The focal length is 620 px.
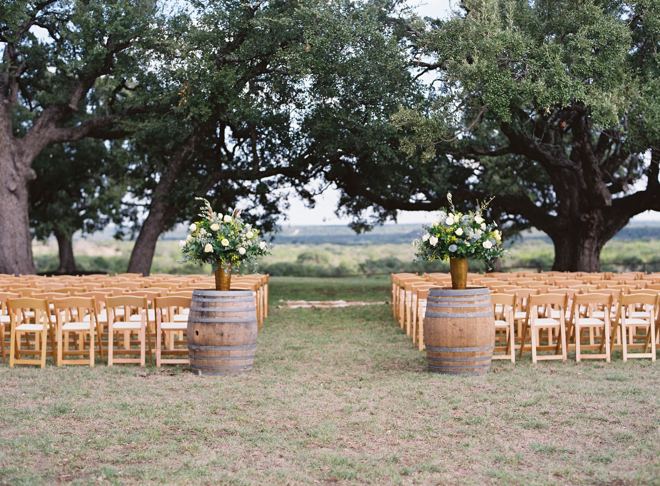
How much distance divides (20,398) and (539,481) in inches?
190

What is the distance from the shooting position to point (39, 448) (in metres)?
4.53

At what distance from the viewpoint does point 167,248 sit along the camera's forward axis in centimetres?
6391

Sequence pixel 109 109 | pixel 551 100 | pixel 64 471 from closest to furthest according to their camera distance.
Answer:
pixel 64 471
pixel 551 100
pixel 109 109

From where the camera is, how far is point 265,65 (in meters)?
18.3

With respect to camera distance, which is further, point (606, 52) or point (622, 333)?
point (606, 52)

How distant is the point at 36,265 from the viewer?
43500 mm

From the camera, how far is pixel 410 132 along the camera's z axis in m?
18.2

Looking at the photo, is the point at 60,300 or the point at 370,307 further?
the point at 370,307

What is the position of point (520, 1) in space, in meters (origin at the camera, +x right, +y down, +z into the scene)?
(5.03, -6.37, 16.45)

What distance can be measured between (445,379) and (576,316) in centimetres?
229

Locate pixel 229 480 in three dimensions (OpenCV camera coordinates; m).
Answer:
(-0.64, 1.50, 3.95)

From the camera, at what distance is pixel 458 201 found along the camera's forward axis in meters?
22.4

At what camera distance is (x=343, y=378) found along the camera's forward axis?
23.4ft

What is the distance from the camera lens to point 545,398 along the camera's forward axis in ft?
19.9

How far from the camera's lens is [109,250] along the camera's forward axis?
53.7 metres

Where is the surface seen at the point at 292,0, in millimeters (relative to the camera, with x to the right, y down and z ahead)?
(-1030, -6633, 17062)

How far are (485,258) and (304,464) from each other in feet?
13.2

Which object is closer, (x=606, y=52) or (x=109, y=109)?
(x=606, y=52)

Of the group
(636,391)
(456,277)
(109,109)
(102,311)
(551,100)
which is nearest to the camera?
(636,391)

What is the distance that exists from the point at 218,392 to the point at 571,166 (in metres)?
15.1

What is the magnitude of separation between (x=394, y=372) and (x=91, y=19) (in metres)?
14.2

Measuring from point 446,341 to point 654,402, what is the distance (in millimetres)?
2165
